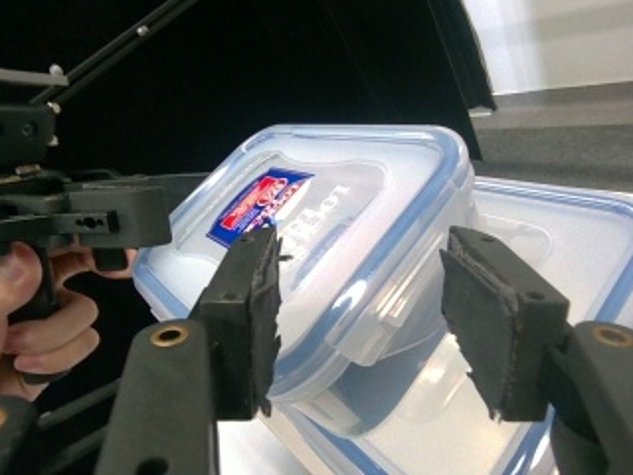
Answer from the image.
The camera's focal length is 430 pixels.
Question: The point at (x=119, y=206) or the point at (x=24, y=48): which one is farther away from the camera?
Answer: The point at (x=24, y=48).

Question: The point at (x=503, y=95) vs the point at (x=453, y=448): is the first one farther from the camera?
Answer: Yep.

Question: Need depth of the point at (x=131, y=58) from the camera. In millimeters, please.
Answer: Approx. 1044 millimeters.

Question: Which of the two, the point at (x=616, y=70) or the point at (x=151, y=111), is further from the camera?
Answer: The point at (x=616, y=70).

